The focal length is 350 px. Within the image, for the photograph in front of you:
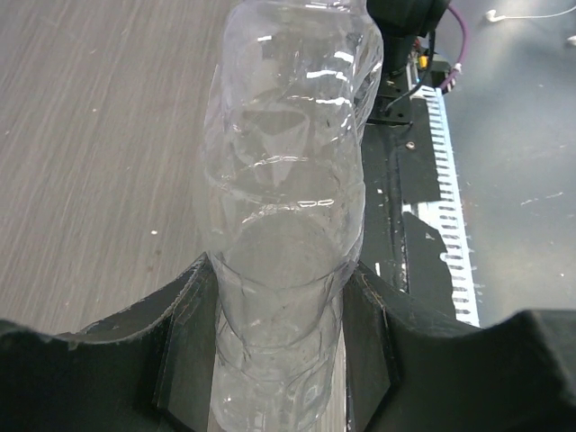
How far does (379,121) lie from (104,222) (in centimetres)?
32.1

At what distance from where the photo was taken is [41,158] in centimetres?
36.8

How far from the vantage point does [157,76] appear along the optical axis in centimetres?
42.8

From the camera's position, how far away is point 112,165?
37.2cm

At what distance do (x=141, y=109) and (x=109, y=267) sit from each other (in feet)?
0.619

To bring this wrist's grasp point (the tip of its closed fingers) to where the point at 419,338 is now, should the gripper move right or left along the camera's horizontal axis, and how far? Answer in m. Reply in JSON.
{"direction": "right", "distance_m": 0.025}

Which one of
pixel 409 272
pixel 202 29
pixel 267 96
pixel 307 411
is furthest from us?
pixel 202 29

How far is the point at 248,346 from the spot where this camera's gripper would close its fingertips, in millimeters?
39

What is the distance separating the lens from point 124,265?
0.328m

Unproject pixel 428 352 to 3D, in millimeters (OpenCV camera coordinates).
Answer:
(20, 19, 51)

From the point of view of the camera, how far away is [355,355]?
106mm

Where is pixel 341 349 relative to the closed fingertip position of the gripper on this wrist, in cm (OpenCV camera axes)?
(5.0, 9.8, 16.1)

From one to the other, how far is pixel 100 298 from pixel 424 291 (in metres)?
0.301

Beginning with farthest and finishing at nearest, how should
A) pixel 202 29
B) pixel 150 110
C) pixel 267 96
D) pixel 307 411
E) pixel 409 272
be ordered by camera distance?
pixel 202 29
pixel 150 110
pixel 409 272
pixel 307 411
pixel 267 96

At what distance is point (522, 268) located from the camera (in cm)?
35.8

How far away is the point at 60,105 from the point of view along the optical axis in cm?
39.8

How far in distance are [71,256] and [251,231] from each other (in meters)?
0.294

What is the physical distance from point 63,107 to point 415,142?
0.407m

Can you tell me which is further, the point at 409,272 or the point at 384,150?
the point at 384,150

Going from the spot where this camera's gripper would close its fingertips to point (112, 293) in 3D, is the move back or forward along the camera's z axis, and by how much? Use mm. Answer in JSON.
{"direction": "forward", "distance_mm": 167}

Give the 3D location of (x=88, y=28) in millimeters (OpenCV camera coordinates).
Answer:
(-259, -246, 453)

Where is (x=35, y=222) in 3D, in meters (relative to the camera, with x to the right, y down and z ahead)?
(-0.245, 0.005, 0.338)

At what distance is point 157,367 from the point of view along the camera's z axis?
0.065 metres

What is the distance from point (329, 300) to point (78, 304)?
28.1 centimetres

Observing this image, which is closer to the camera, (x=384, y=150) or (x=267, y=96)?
(x=267, y=96)

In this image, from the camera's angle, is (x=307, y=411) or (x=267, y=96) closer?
(x=267, y=96)

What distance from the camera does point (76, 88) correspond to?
41.0 cm
